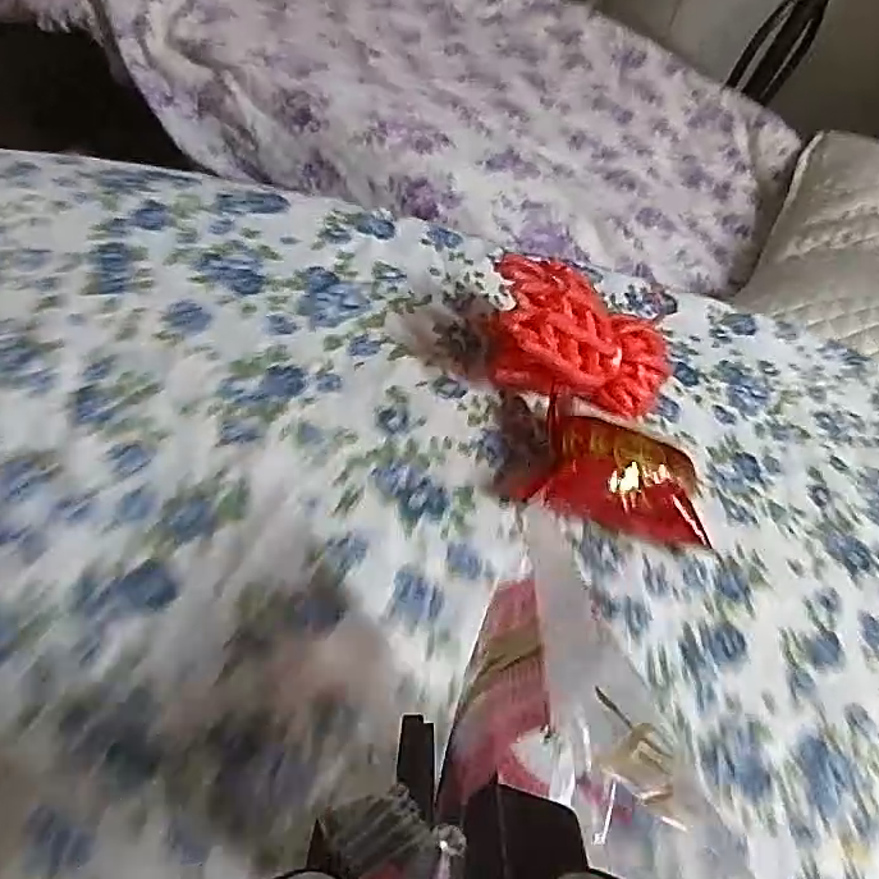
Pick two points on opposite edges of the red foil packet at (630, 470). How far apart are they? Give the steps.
Actual span ≈ 2.9 cm
Edges: (608, 526), (645, 434)
Span in pixels = √((645 − 608)² + (526 − 434)²) = 99 px
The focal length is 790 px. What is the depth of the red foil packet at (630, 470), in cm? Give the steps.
Distance = focal length × actual span ÷ span in pixels = 790 × 2.9 ÷ 99 = 23.1 cm
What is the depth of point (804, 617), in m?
0.242
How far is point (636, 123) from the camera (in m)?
0.851
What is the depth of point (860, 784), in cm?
21.2
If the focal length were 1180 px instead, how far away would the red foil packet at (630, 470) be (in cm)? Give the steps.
Distance = focal length × actual span ÷ span in pixels = 1180 × 2.9 ÷ 99 = 34.6 cm
